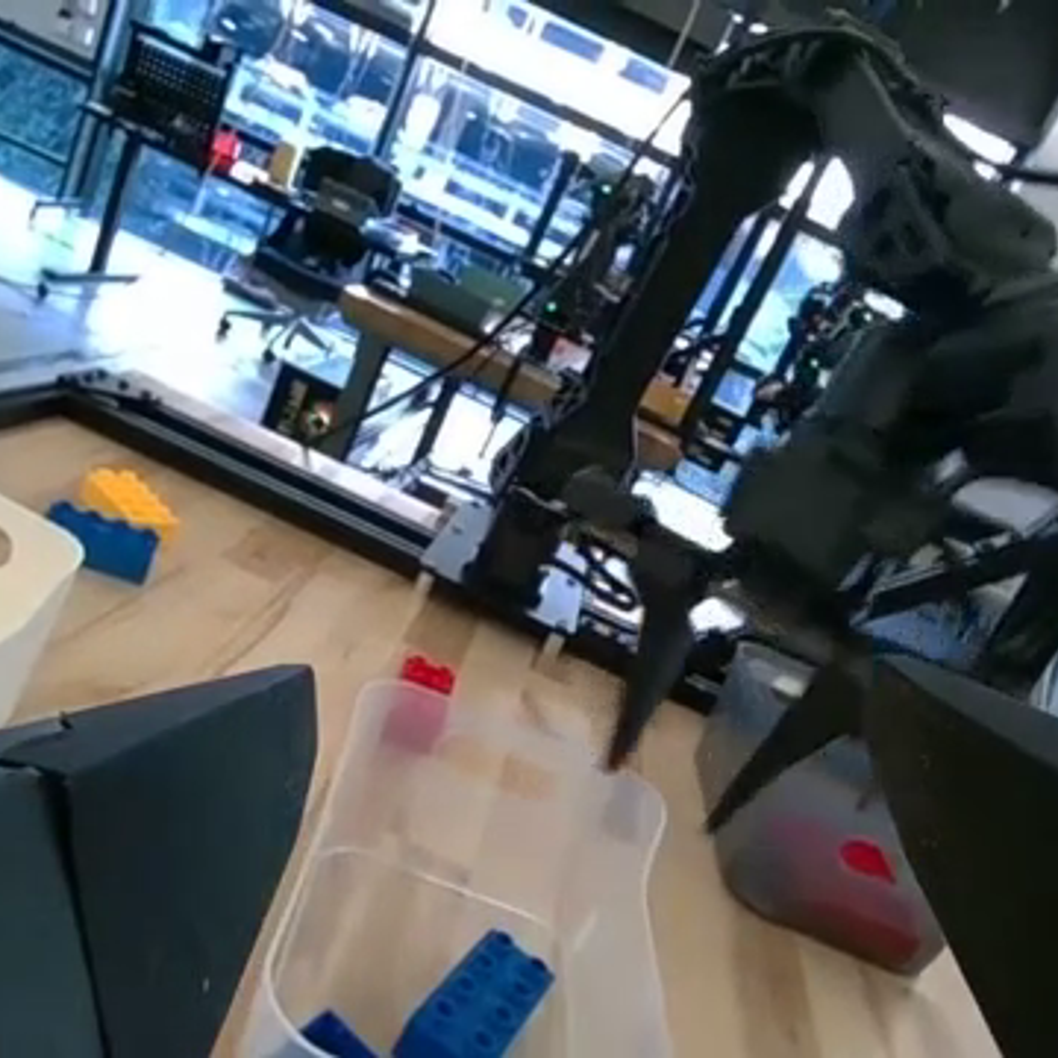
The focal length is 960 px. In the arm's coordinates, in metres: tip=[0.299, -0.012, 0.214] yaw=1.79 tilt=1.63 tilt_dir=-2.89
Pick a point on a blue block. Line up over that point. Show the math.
Blue block: pixel (518, 974)
Going straight down, the gripper lands: below the image
Gap right in the image ≈ 0.084 m
Gap up in the image ≈ 0.205 m
Image right, in the arm's axes = (cos(yaw), sin(yaw)) = (cos(1.79), sin(1.79)) = (-0.217, 0.976)
Image up, in the arm's axes = (-sin(yaw), cos(yaw)) = (-0.976, -0.217)
Move = gap right × image right + gap up × image up = 0.084 × (-0.217, 0.976) + 0.205 × (-0.976, -0.217) = (-0.218, 0.037) m
Goal = tip + move = (0.299, -0.012) + (-0.218, 0.037) = (0.081, 0.025) m
Distance to move = √((-0.218)² + 0.037²) = 0.221 m
Lined up before the move (within 0.02 m)? 0.221 ≥ 0.02, so no
